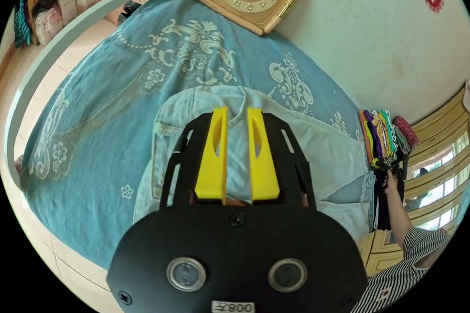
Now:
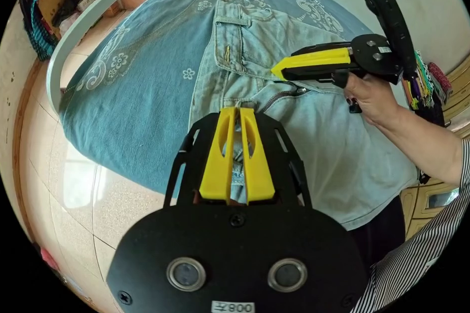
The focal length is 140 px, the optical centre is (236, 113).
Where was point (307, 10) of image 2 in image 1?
[279, 80]
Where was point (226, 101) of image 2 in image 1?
hidden
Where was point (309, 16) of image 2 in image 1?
[279, 90]
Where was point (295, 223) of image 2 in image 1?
on the gripper
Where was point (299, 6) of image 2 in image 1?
[271, 76]
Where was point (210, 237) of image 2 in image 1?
on the gripper
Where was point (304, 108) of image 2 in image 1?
hidden
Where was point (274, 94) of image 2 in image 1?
hidden
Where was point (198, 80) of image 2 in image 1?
[136, 209]
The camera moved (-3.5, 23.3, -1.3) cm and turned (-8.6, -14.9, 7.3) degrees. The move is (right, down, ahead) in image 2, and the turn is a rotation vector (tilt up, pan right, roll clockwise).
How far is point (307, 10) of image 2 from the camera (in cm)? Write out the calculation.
Match in image 1: (279, 80)
Lens distortion: too large to triangulate
Depth: about 51.8 cm
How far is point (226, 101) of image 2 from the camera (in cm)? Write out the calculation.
Match in image 1: hidden, so can't triangulate
Depth: about 27.2 cm
